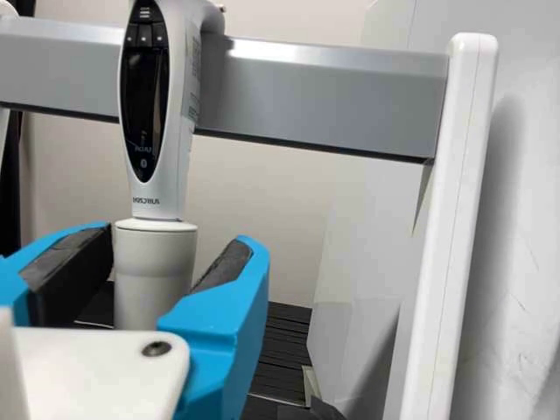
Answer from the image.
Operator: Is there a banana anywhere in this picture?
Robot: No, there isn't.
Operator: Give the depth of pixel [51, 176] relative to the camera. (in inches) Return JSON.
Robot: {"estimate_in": 36.1}
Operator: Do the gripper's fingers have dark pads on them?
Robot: Yes, the fingers have dark pads on their inner faces.
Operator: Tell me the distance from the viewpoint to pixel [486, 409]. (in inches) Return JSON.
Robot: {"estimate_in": 7.3}
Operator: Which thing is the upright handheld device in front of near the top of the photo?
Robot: A grey horizontal bar.
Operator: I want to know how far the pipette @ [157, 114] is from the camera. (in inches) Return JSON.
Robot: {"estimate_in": 6.4}
